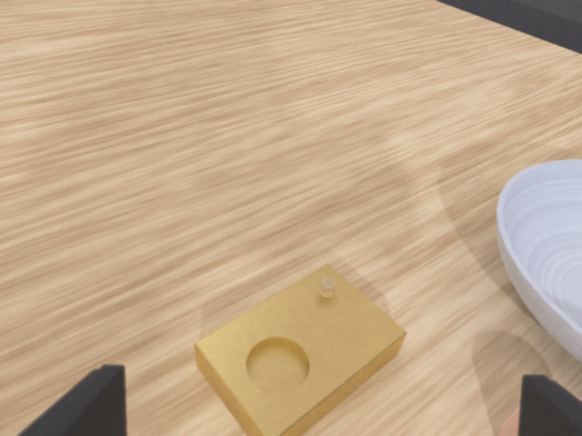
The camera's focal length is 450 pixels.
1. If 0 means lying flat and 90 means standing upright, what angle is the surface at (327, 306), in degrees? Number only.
0
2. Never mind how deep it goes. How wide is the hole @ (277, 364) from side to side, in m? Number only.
0.026
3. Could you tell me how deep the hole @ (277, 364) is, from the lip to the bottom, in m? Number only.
0.006
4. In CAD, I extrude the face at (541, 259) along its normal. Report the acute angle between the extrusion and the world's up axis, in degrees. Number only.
29
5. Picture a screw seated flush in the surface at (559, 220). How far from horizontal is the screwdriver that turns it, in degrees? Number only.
52
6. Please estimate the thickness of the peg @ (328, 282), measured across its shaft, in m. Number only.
0.007
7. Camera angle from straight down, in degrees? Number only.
49
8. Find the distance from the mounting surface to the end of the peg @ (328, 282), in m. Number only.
0.006
